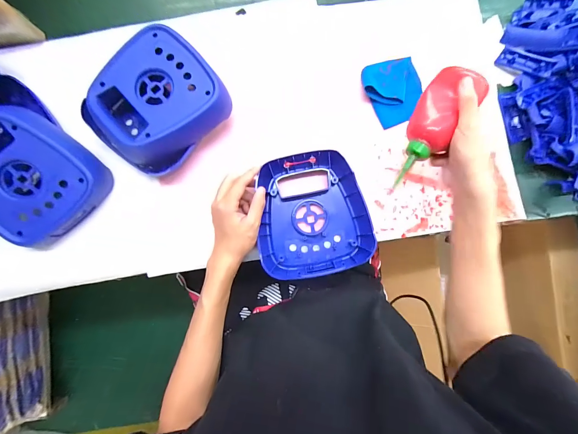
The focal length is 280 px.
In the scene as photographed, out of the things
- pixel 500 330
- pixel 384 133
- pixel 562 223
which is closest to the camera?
pixel 500 330

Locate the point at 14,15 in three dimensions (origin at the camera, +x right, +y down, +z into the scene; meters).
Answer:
(-0.422, -0.310, 0.429)

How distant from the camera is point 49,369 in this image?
110.1cm

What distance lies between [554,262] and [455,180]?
34.39 inches

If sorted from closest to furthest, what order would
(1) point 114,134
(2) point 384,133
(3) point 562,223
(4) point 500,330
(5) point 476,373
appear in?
1. (5) point 476,373
2. (4) point 500,330
3. (1) point 114,134
4. (2) point 384,133
5. (3) point 562,223

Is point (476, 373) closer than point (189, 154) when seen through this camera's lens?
Yes

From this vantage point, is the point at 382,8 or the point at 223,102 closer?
the point at 223,102

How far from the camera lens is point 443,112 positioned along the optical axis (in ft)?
1.141

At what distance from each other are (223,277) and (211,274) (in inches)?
0.91

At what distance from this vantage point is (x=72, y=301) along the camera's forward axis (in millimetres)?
1171

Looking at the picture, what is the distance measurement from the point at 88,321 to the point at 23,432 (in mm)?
452

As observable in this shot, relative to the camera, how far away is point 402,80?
0.451m

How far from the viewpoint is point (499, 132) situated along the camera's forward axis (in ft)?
1.503

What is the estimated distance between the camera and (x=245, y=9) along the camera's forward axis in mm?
472

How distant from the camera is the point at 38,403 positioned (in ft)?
3.385

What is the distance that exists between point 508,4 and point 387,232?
17.71 inches

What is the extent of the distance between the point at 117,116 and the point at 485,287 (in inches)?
23.11

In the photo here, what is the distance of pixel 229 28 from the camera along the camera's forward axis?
45.8 centimetres

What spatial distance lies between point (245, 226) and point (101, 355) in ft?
4.494

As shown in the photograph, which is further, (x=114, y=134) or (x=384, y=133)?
(x=384, y=133)

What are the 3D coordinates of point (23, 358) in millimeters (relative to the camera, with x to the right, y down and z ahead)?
(-950, 507, 997)

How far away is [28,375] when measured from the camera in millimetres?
1007

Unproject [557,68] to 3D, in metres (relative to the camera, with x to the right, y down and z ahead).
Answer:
(0.427, -0.236, 0.444)
